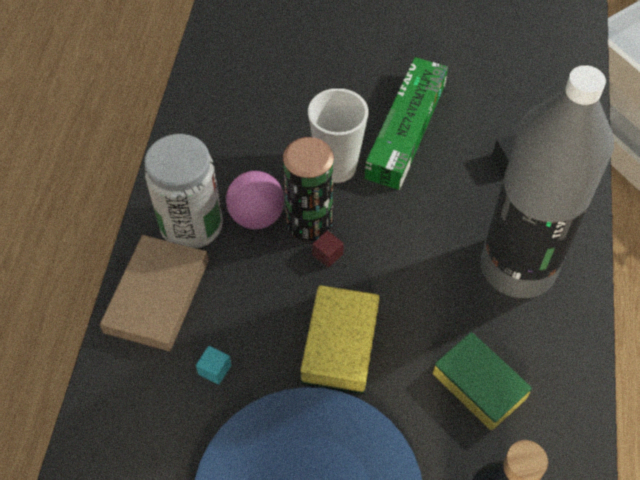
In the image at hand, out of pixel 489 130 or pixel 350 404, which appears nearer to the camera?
pixel 350 404

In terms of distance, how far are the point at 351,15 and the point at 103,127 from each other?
0.98 m

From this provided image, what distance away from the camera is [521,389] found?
0.92m

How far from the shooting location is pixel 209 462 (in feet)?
2.90

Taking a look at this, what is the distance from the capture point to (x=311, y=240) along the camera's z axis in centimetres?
103.7

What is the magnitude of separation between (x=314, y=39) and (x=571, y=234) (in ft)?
1.59

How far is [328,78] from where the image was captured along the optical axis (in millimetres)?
1179

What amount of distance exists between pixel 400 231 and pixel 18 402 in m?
0.98

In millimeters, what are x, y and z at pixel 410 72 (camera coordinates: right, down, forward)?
(115, -213, 1136)

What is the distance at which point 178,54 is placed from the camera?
3.943 feet

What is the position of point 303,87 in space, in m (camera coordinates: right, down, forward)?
(-0.022, -0.199, 1.171)

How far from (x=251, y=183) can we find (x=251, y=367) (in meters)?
0.21

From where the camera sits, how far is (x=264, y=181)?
1011 mm

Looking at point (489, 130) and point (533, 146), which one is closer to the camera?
point (533, 146)

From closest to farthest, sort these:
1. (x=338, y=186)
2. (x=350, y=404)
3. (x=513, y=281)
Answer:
(x=350, y=404)
(x=513, y=281)
(x=338, y=186)

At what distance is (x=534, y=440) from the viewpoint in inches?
36.05

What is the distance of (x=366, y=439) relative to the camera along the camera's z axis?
905 mm
